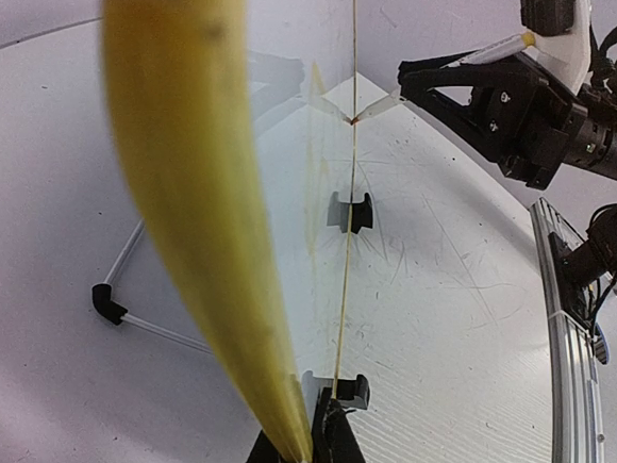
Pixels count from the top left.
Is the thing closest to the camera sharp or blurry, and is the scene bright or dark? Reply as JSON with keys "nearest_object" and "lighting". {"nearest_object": "blurry", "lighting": "bright"}
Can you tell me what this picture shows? A wrist camera view of a white work surface with a clear upright panel, a blurry yellow object up close, and a second black robot gripper on the right.
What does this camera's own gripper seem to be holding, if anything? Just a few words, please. A long, curved yellow object
Give the range difference of the point at (518,414) relative to the black elbow at (111,303). 94 millimeters
Does the point at (438,283) lie beyond 100 millimeters of the camera? (yes/no) Yes
So how far away from us is the point at (74,227) in this picture? 199 millimeters
I'd like the distance from the camera to the point at (85,276). 185 millimeters
